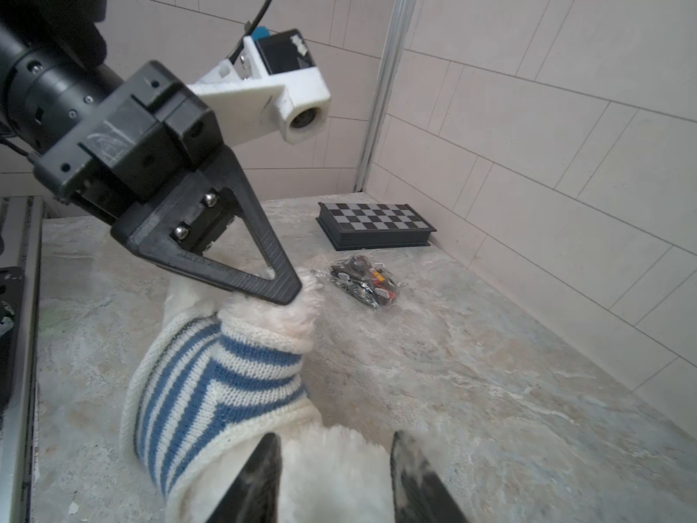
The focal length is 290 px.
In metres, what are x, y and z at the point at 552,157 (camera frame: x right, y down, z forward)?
(0.354, -0.167, 0.551)

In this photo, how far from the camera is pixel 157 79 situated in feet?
0.387

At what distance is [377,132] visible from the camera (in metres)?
0.842

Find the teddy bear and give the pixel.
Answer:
(330, 480)

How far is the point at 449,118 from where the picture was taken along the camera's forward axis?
0.686 m

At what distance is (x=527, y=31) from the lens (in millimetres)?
556

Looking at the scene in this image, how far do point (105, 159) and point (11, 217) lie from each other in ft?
1.839

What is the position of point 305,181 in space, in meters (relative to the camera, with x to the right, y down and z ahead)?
(-0.122, -0.202, 0.818)

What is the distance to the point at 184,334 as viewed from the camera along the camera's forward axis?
0.161 metres

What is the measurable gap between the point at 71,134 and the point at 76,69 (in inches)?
2.15

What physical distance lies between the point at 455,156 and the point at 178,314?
66.8 cm

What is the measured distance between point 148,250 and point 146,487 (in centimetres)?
22.5

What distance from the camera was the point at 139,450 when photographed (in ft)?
0.519

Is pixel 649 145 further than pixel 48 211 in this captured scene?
No

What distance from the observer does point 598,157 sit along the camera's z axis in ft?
1.655

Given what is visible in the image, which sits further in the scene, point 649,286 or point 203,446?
point 649,286

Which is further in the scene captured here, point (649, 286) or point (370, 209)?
point (370, 209)

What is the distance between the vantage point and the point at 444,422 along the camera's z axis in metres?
0.354
